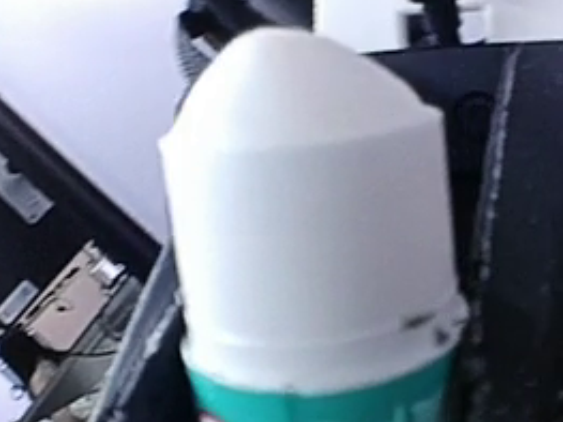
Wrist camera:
The white cap is roughly 2.2cm across.
